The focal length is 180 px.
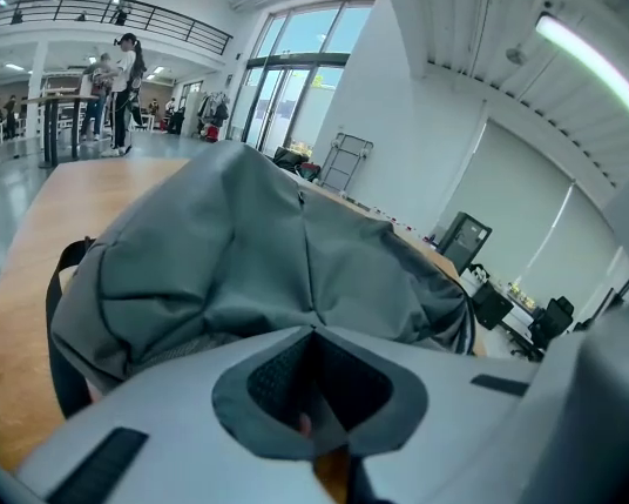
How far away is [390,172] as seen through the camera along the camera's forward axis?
2.337 m

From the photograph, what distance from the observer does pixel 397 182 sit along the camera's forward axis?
2335 millimetres

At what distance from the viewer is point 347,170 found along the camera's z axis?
2.605 meters

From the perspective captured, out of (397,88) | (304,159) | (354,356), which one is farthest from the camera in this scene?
(304,159)

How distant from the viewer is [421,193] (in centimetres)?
221.2

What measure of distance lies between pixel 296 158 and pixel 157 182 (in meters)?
2.957

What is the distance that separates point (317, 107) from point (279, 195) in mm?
3735

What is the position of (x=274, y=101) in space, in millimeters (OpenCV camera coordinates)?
(-898, -3340, 3110)

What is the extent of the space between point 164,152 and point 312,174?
8.201 ft

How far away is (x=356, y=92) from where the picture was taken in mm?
2150

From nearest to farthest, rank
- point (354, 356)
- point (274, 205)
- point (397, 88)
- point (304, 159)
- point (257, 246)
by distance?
point (354, 356) → point (257, 246) → point (274, 205) → point (397, 88) → point (304, 159)

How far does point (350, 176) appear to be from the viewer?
2615 millimetres

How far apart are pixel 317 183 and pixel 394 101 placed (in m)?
1.780

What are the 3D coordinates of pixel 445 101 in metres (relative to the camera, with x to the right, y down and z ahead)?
(1.833, -2.036, 1.624)

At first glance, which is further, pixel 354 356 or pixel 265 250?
pixel 265 250

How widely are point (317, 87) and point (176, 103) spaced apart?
165.97 inches

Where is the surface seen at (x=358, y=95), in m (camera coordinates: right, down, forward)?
(0.711, -2.448, 2.158)

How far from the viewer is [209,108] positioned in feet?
10.757

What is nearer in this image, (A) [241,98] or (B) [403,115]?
(B) [403,115]

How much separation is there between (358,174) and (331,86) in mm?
1908

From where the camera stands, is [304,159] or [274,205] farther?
[304,159]

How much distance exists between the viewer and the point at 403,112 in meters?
1.957

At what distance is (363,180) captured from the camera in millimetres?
2566
